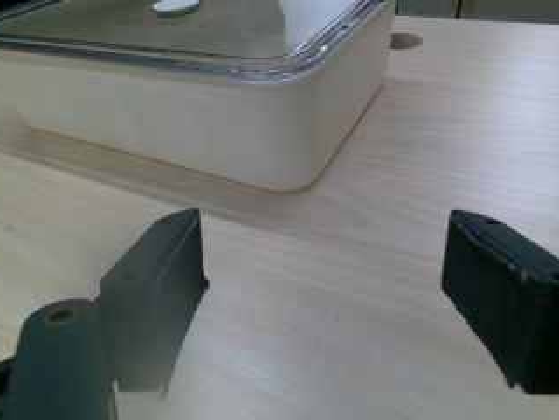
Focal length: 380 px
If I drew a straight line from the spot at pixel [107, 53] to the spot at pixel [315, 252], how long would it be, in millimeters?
Around 159 mm.

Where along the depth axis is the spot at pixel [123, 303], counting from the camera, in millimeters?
The spot at pixel [123, 303] sits about 69 mm away.

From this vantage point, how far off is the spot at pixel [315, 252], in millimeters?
199 mm from the camera.

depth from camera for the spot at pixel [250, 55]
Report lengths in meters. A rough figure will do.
Roughly 0.19 m.

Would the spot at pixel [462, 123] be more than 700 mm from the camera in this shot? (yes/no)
No

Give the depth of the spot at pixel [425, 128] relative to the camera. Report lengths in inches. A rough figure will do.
Close to 11 in.

